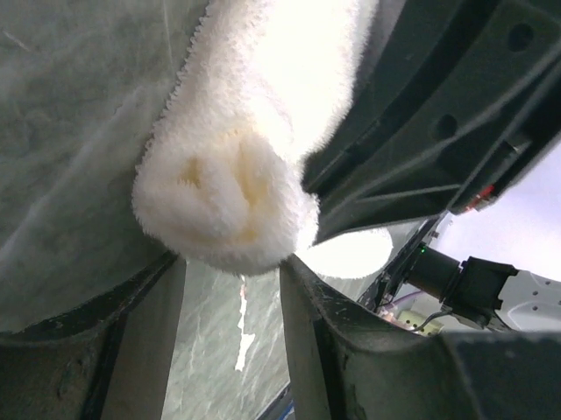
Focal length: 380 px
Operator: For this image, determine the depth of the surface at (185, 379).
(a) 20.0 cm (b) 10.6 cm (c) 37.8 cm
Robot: a
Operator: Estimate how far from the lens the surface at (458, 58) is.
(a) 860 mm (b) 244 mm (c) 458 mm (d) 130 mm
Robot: d
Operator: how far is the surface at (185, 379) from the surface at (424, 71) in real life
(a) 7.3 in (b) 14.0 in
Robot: a
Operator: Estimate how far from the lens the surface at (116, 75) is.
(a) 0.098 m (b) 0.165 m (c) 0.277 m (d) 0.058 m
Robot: a
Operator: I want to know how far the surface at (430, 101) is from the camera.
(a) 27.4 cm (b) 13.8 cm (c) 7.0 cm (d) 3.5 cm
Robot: b
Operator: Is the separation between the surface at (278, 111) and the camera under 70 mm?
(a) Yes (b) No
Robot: b
